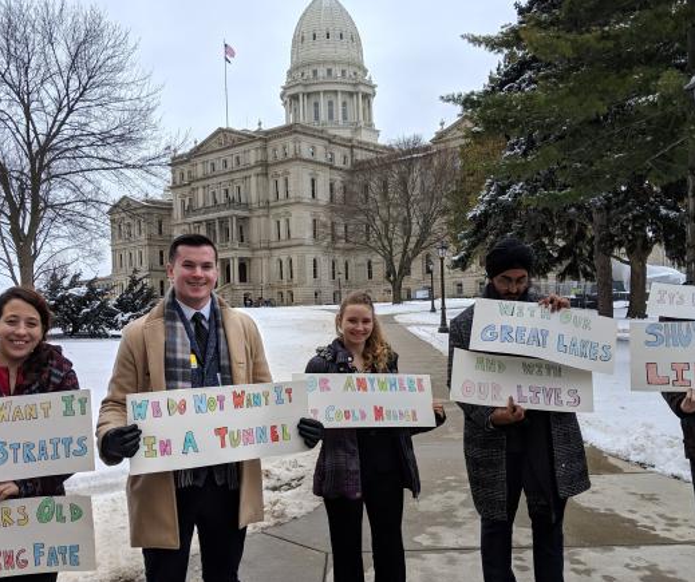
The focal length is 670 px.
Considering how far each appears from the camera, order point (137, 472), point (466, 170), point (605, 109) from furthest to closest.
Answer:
point (466, 170) → point (605, 109) → point (137, 472)

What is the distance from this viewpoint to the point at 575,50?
10592mm

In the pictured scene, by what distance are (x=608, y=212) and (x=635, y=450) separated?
12811 millimetres

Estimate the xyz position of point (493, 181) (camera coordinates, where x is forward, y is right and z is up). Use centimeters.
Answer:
(2155, 465, 349)

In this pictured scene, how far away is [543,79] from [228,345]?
11.2m

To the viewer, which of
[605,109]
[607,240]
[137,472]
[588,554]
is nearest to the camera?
[137,472]

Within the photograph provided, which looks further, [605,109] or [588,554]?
[605,109]

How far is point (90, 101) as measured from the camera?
83.7 ft

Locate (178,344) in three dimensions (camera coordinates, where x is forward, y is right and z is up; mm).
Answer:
(3149, -798, -254)

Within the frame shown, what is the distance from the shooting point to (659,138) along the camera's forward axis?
1209 cm

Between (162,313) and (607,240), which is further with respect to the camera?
(607,240)

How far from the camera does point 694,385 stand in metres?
3.78

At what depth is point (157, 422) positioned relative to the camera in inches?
118

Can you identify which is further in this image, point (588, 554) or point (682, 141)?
point (682, 141)

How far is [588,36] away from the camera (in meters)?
10.3

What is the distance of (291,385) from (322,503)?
3267mm

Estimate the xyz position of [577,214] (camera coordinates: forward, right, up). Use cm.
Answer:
(2063, 703, 232)

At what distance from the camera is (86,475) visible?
23.7 ft

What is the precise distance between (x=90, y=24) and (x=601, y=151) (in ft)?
66.6

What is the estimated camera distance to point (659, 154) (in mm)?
11743

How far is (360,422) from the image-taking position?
3.57 meters

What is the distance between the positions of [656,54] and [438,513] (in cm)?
988

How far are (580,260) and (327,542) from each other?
2174 centimetres
